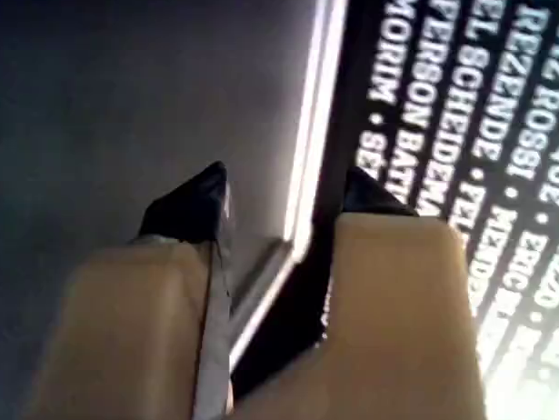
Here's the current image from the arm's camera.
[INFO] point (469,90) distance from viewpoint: 21.3 inches
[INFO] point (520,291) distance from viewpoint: 24.3 inches
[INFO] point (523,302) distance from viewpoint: 24.5 inches
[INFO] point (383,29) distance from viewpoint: 21.6 inches
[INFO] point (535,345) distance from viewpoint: 25.2 inches
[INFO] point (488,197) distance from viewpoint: 23.0 inches
